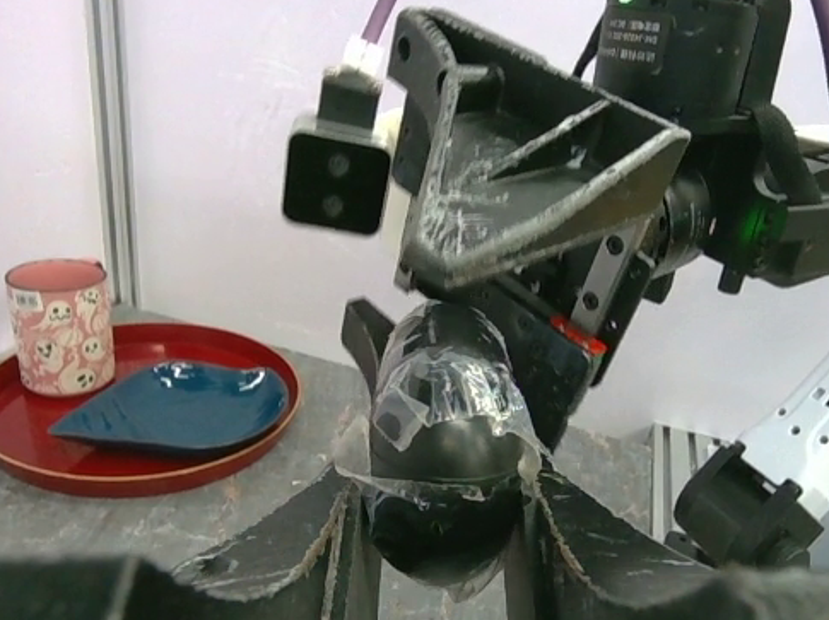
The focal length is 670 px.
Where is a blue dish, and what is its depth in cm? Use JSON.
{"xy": [180, 409], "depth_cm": 64.8}
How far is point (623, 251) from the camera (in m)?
0.19
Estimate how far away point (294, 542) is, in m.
0.08
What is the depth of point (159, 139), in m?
0.82
